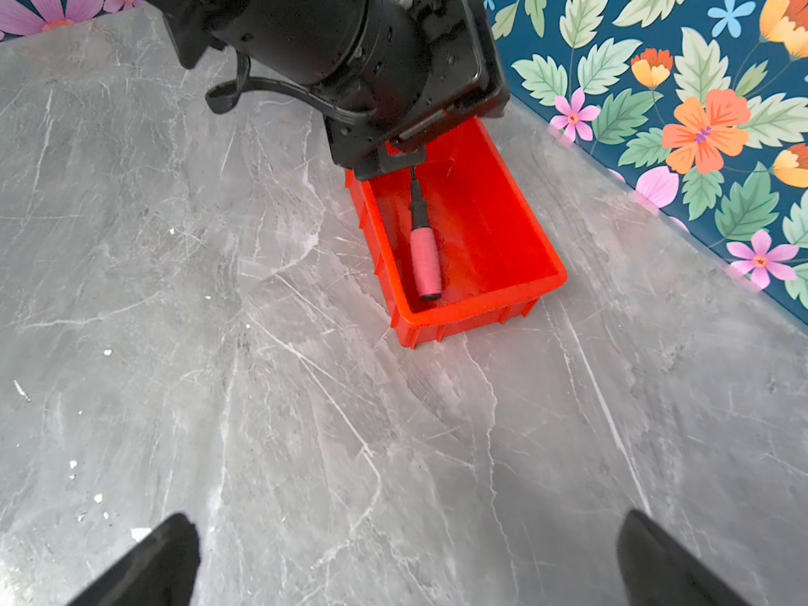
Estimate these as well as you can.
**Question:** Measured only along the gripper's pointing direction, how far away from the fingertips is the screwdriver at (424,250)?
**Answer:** approximately 0.257 m

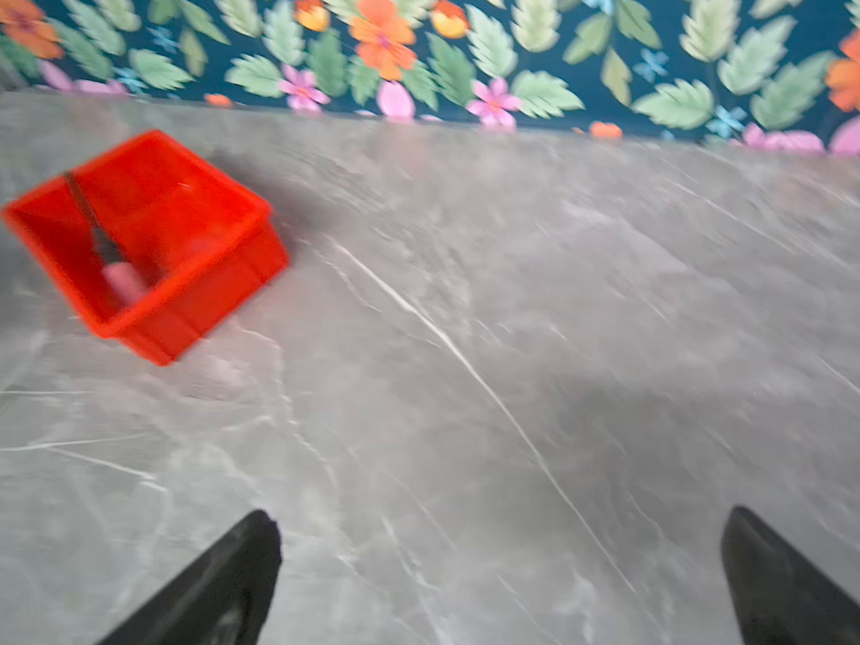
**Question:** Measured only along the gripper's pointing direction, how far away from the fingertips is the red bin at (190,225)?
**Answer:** approximately 0.333 m

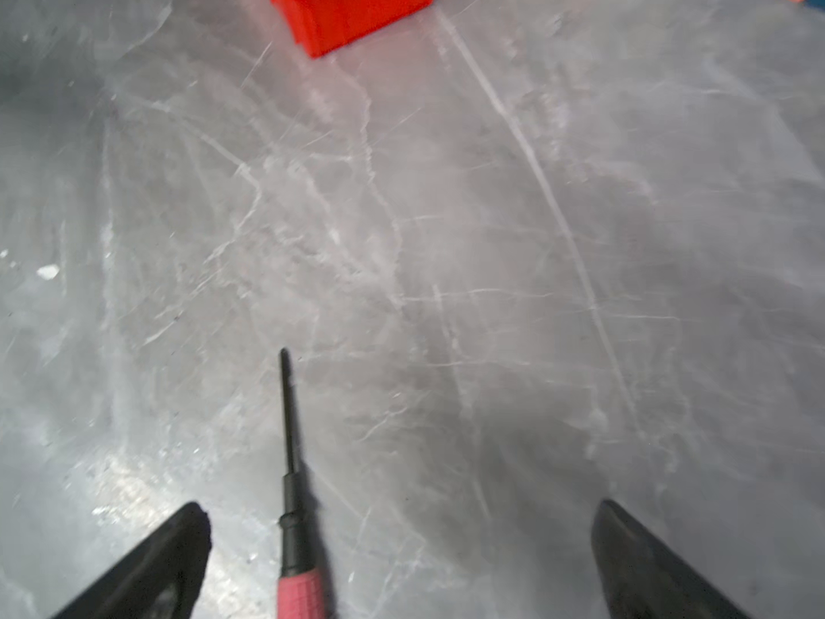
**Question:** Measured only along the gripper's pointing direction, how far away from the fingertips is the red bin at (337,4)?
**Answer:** approximately 0.273 m

